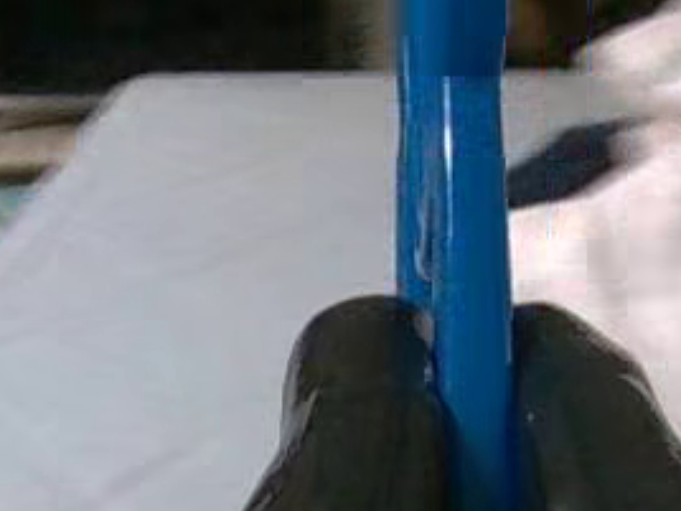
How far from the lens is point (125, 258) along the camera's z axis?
54.5cm

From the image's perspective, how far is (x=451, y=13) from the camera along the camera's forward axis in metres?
0.091

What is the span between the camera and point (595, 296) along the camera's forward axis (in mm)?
383

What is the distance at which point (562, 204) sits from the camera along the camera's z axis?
0.431 metres

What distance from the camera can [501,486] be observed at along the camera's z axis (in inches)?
2.90

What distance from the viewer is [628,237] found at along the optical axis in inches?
15.22

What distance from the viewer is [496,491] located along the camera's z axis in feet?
0.241

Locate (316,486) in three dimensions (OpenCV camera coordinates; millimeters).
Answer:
(-2, 15, 67)

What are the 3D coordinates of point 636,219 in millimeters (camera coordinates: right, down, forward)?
(112, -14, 388)

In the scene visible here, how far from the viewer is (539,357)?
0.079 meters

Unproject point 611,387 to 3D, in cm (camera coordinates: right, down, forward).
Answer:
(2.0, 1.0, 7.5)

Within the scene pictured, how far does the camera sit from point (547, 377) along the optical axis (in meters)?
0.077
